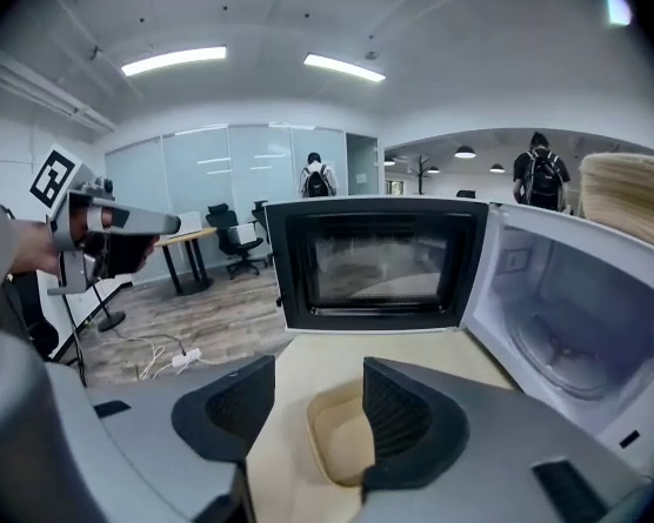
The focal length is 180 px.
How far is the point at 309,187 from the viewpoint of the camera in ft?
6.601

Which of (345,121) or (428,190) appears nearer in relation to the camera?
(345,121)

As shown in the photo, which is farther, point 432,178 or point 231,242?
point 432,178

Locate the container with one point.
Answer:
[338, 436]

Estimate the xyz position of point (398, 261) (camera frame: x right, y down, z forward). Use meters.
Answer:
(0.120, -0.001, 0.289)

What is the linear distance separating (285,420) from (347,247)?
26.9cm

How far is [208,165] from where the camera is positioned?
7.868 feet

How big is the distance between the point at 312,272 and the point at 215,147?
3354mm

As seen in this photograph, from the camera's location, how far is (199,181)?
2395mm

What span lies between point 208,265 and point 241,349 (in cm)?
218.6

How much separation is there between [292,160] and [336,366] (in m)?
3.504

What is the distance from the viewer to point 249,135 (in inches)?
101.51

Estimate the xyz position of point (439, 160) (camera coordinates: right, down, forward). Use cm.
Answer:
(282.5, -255.2, 377.3)

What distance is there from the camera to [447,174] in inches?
147.35

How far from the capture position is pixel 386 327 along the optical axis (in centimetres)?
32.4

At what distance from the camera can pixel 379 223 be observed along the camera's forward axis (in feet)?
0.854

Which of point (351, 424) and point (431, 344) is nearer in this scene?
point (351, 424)

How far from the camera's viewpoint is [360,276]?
30.5 cm
